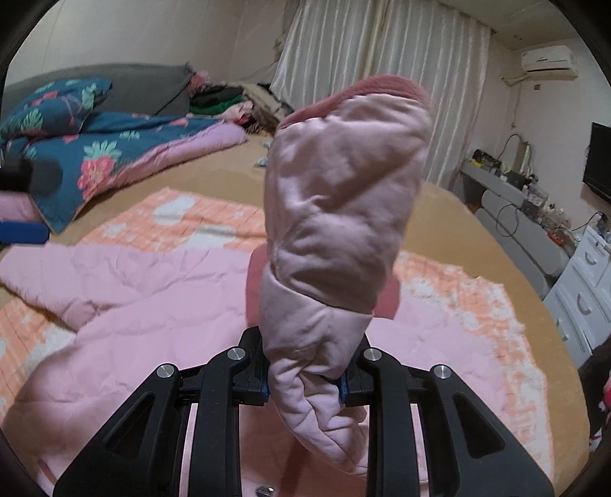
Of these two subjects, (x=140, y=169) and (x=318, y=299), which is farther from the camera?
(x=140, y=169)

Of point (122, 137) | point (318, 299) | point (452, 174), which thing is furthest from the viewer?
point (452, 174)

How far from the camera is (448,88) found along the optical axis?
1.69 m

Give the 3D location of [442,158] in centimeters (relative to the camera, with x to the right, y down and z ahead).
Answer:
(154.6, -103.1, 213.7)

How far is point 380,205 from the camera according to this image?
2.38 inches

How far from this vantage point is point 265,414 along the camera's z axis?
0.18m

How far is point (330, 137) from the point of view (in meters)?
0.06

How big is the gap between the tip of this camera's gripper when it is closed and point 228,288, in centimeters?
20.9

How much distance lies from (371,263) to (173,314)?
270mm

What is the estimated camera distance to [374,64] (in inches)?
69.97

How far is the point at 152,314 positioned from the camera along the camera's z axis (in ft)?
0.78

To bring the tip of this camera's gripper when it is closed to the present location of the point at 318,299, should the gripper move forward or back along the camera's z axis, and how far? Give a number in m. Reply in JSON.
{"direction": "back", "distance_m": 0.062}

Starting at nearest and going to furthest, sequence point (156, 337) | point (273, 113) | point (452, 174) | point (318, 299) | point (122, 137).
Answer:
point (318, 299) → point (156, 337) → point (122, 137) → point (273, 113) → point (452, 174)

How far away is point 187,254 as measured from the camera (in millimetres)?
347

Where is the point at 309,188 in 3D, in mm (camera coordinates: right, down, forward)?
(1, -18, 66)

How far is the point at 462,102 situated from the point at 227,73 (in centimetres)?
274.0

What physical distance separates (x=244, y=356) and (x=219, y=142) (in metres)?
1.20

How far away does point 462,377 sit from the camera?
22.2cm

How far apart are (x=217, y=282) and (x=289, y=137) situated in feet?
0.92

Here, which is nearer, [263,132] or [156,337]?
[156,337]

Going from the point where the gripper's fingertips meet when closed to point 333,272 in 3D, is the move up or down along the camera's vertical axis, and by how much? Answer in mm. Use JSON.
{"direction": "up", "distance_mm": 30}

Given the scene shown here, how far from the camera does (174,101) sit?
138.0 cm

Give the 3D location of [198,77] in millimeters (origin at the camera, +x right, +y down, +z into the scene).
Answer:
(-901, -1475, 1438)

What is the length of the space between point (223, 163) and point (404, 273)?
0.81 metres

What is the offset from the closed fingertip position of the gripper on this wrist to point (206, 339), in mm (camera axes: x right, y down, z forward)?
(-112, 65, 108)

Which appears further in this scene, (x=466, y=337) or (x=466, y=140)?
(x=466, y=140)

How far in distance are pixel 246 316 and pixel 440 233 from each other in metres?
0.65
